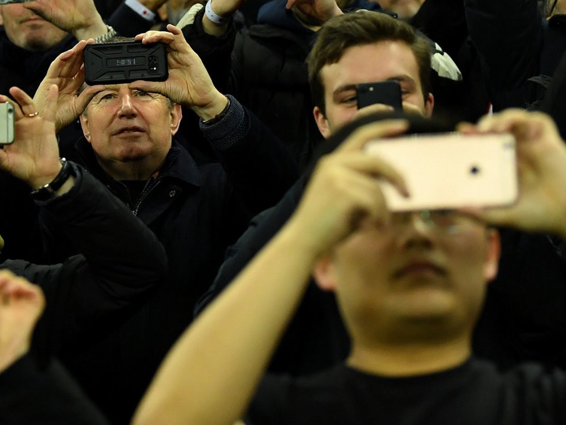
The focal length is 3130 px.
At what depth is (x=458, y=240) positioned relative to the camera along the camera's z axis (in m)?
4.89

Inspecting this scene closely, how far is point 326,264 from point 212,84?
3.22 m

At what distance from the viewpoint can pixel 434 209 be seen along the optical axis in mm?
4810

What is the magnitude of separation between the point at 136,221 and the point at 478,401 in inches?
92.1

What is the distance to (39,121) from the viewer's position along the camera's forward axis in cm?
722

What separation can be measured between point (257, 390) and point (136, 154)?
343 cm

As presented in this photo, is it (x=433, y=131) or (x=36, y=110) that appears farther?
(x=36, y=110)

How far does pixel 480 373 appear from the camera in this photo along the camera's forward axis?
495 centimetres

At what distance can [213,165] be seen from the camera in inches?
350

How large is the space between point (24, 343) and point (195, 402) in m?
0.76

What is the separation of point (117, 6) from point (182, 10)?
184 cm

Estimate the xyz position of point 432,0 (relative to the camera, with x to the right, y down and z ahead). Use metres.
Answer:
(0.46, -0.66, 9.72)

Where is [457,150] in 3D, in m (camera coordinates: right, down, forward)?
(0.26, -0.09, 4.61)

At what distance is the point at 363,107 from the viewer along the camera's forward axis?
6.92 metres

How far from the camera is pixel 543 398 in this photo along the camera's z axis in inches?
195

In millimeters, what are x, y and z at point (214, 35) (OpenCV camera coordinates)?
(-207, -536, 9498)

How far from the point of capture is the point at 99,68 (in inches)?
324

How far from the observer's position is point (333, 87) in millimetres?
7298

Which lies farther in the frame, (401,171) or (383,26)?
(383,26)

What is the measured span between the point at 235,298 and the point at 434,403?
384mm

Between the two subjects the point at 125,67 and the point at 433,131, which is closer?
the point at 433,131
